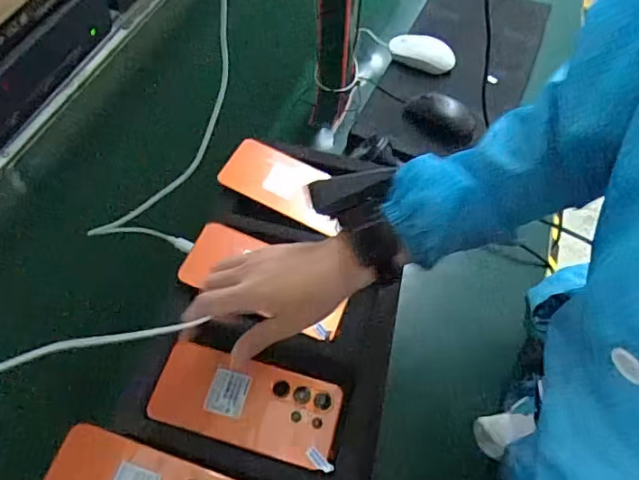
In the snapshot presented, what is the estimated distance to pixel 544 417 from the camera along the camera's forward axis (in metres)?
0.36

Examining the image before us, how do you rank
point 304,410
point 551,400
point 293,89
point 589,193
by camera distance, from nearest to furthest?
point 551,400 < point 589,193 < point 304,410 < point 293,89

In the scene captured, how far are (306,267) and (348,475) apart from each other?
0.813 feet

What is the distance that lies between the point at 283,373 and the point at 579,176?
30.5 centimetres

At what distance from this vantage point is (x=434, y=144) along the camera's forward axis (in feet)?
2.62

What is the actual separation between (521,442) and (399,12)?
3.901 feet

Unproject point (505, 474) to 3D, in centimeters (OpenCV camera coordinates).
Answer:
(16.7, 21.0, 47.2)

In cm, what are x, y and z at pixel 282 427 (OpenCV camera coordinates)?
(-3.4, 16.8, 46.6)

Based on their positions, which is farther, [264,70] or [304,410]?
[264,70]

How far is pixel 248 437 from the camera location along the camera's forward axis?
45.9 centimetres

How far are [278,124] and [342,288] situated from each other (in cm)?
55.4

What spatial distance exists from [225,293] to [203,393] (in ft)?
0.66

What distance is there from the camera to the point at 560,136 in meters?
0.37

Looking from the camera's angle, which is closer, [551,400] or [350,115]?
[551,400]

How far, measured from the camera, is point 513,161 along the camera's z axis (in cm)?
38.7

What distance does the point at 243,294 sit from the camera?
40.8cm

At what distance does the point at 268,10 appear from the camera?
2.349 ft

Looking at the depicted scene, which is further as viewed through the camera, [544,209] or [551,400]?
[544,209]

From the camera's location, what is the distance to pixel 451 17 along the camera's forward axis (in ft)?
3.12

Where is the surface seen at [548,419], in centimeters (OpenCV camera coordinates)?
(15.6, 12.2, 35.8)

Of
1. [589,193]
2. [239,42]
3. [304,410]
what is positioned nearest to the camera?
[589,193]

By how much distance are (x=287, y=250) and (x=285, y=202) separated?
0.520 ft

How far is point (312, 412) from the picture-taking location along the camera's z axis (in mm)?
473
